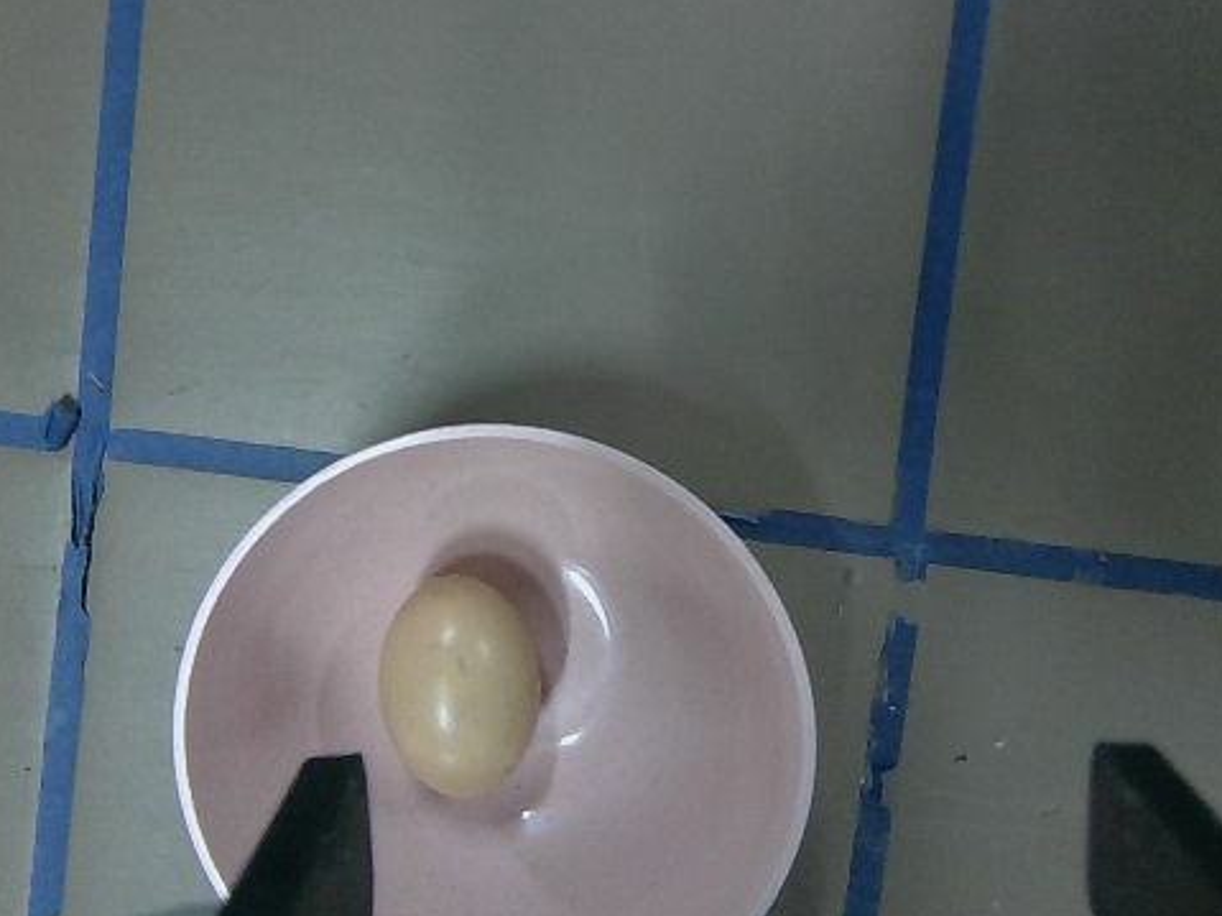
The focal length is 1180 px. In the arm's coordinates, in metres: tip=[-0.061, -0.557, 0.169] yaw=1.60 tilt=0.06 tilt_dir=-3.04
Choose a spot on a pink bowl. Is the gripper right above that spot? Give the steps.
Pink bowl: at (687, 588)
Where the gripper would land: (681, 559)
Error right in the image ≈ 0.002 m
Error up in the image ≈ -0.011 m
Image right, in the arm's axes = (cos(yaw), sin(yaw)) = (cos(1.60), sin(1.60)) = (-0.029, 1.000)
Image up, in the arm's axes = (-sin(yaw), cos(yaw)) = (-1.000, -0.029)
Move = error right · image right + error up · image up = 0.002 · (-0.029, 1.000) + (-0.011) · (-1.000, -0.029) = (0.011, 0.002) m
Target = tip + move = (-0.061, -0.557) + (0.011, 0.002) = (-0.050, -0.555) m
Length of the move = √(0.011² + 0.002²) = 0.011 m
Lined up (within 0.02 m)? 0.011 < 0.02, so yes
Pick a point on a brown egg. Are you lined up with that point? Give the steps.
Brown egg: at (463, 690)
Where the gripper would land: (681, 559)
Error right in the image ≈ -0.056 m
Error up in the image ≈ -0.032 m
Image right, in the arm's axes = (cos(yaw), sin(yaw)) = (cos(1.60), sin(1.60)) = (-0.029, 1.000)
Image up, in the arm's axes = (-sin(yaw), cos(yaw)) = (-1.000, -0.029)
Move = error right · image right + error up · image up = -0.056 · (-0.029, 1.000) + (-0.032) · (-1.000, -0.029) = (0.034, -0.055) m
Target = tip + move = (-0.061, -0.557) + (0.034, -0.055) = (-0.027, -0.612) m
Length of the move = √(0.034² + (-0.055)²) = 0.065 m
Lined up (within 0.02 m)? 0.065 ≥ 0.02, so no
